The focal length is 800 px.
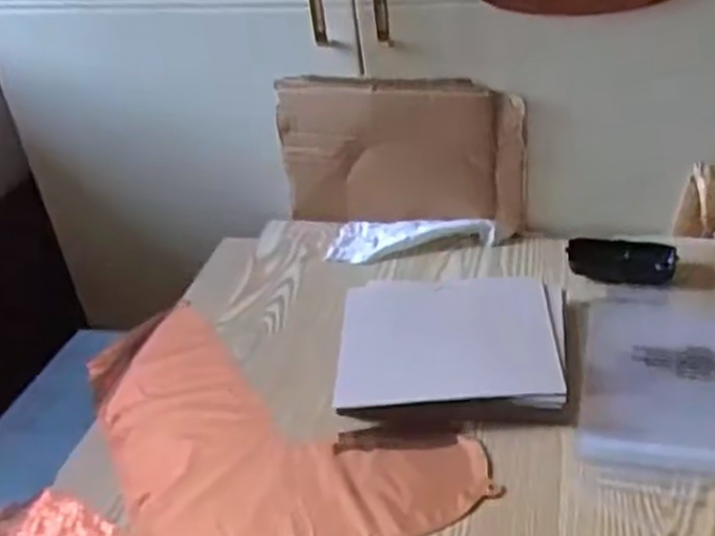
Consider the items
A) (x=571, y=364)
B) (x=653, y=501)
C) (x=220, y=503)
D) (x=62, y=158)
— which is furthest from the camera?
(x=62, y=158)

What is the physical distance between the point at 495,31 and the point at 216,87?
52.8 cm

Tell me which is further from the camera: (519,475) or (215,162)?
(215,162)

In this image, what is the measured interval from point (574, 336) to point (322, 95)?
0.39m

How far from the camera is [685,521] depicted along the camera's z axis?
1.836 feet

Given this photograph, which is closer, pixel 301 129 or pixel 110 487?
pixel 110 487

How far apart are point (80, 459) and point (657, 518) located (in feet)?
1.52

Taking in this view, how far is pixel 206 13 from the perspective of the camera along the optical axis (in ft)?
3.75

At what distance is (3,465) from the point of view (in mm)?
754

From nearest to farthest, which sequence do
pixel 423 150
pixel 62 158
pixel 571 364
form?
pixel 571 364 → pixel 423 150 → pixel 62 158

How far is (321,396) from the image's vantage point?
71.4 centimetres

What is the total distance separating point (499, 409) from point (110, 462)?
1.056 feet

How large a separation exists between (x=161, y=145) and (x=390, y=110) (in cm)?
46.0

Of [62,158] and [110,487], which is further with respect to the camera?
[62,158]

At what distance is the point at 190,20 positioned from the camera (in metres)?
1.14

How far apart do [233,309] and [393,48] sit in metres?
0.32

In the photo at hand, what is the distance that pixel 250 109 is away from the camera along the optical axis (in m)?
1.23

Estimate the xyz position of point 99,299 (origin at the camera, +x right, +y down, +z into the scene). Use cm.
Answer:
(-37.0, 4.3, 121.1)

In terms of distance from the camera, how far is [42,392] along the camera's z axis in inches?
31.93

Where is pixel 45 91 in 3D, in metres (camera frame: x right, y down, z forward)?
(-0.409, -0.235, 1.098)

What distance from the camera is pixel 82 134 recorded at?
3.774 feet

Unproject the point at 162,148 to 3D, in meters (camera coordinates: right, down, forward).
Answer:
(-0.284, -0.178, 1.208)

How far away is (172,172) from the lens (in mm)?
1223
